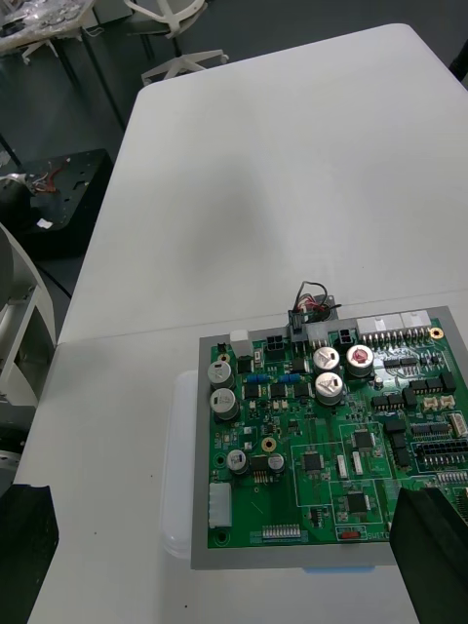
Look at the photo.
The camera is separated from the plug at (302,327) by 28.6 cm.
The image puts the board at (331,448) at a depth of 24.4 cm.
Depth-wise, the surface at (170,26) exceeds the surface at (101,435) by 198.4 cm.
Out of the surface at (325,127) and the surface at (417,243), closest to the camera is the surface at (417,243).
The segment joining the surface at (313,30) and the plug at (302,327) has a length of 343.2 cm.
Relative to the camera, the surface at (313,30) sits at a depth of 288.4 cm.
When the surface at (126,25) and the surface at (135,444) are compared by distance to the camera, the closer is the surface at (135,444).
